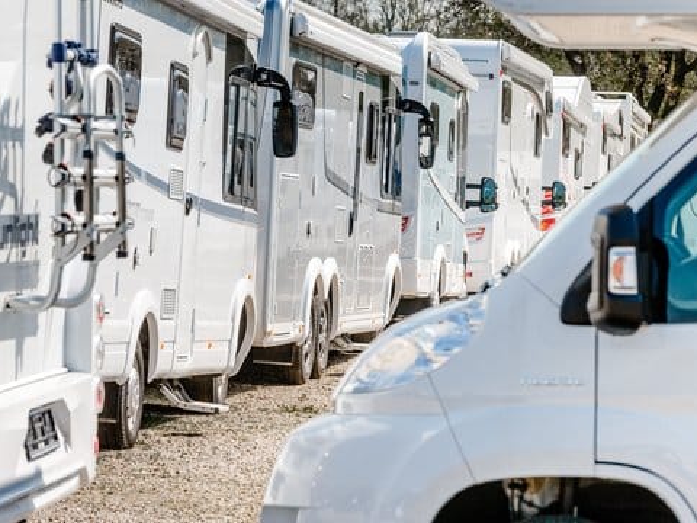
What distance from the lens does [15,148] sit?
6974 mm

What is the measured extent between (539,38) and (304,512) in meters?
1.50

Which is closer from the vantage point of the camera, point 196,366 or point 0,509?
point 0,509

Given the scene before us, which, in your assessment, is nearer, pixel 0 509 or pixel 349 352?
pixel 0 509

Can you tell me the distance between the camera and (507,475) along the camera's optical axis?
16.6ft

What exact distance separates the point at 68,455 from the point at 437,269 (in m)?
13.9

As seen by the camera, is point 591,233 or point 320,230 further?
point 320,230

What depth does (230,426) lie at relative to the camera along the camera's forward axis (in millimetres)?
12892

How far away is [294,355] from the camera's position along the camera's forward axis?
15810mm

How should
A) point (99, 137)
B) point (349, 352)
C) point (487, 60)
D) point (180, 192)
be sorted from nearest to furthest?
point (99, 137)
point (180, 192)
point (349, 352)
point (487, 60)

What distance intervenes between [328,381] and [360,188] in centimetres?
226

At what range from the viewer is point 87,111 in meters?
6.60

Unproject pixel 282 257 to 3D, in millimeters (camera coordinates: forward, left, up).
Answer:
(14967, 508, 28)

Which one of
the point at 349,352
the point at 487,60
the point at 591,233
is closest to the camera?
the point at 591,233

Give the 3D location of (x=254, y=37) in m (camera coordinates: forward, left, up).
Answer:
(13.73, 0.66, 1.58)

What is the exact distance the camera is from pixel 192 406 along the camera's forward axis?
13.3 m

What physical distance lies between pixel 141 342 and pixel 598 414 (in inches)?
266

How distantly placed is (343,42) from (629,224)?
11.7m

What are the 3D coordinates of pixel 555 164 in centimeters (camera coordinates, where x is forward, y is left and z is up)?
(2925, -312, 145)

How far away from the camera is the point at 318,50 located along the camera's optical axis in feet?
52.1

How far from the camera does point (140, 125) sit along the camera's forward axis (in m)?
11.0

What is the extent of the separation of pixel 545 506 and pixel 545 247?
2.34ft

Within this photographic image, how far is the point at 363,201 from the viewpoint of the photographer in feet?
59.1
